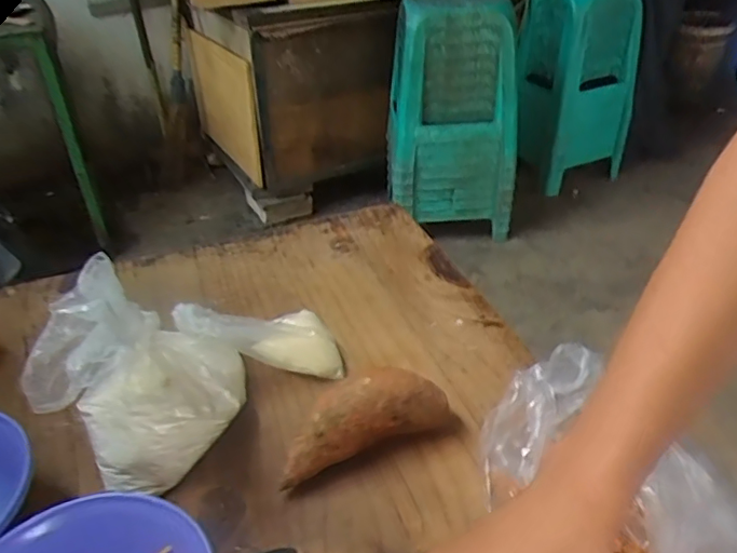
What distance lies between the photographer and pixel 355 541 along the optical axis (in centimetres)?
38.9

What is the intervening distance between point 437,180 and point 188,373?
2.04 metres

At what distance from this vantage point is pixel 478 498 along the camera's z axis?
1.336 feet

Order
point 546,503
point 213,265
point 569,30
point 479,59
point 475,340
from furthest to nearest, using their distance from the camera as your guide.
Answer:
1. point 569,30
2. point 479,59
3. point 213,265
4. point 475,340
5. point 546,503

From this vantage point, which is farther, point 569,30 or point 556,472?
point 569,30

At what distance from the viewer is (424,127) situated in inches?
90.91

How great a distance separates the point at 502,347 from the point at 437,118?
1921mm

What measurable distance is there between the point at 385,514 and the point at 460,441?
8.8 cm

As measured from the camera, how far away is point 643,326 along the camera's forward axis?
0.31m

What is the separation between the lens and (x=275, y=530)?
0.40 metres

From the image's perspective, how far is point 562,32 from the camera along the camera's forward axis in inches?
101.77

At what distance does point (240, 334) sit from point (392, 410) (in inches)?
6.10

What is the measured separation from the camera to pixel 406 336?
1.837 feet

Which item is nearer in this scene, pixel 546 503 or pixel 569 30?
pixel 546 503

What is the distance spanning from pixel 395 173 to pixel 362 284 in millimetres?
1809

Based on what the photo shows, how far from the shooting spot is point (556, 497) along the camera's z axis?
11.02 inches

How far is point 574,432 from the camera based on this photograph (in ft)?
1.00

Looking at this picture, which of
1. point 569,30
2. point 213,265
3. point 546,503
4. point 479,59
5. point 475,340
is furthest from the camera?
point 569,30

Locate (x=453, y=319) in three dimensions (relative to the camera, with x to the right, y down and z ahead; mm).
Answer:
(82, 41, 577)

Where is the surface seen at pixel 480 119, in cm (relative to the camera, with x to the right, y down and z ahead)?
(42.9, -60.1, 229.9)

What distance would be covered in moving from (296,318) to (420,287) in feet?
0.46

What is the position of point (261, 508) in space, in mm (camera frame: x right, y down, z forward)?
(-74, 160, 416)
